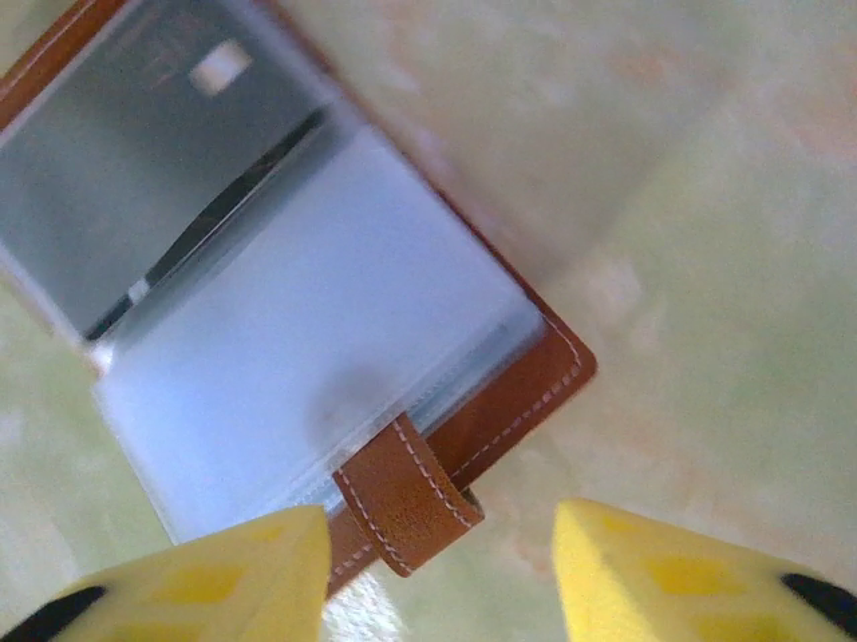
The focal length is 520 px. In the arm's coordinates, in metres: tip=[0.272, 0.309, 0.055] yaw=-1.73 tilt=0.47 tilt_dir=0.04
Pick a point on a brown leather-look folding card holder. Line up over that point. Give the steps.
Brown leather-look folding card holder: at (301, 328)
Going straight down, the gripper lands at: (448, 502)
Offset right in the picture: about -0.032 m
Offset up in the picture: about 0.036 m
Picture right, in the arm's axes = (cos(yaw), sin(yaw)) = (cos(-1.73), sin(-1.73)) = (-0.159, -0.987)
Picture up, in the arm's axes = (-sin(yaw), cos(yaw)) = (0.987, -0.159)
Move = offset right * picture right + offset up * picture up = -0.032 * (-0.159, -0.987) + 0.036 * (0.987, -0.159) = (0.041, 0.026) m
Goal = tip + move = (0.272, 0.309) + (0.041, 0.026) = (0.313, 0.335) m
Length of the move = sqrt(0.041^2 + 0.026^2) = 0.049 m
Lined up before moving (within 0.02 m)? 0.049 >= 0.02, so no
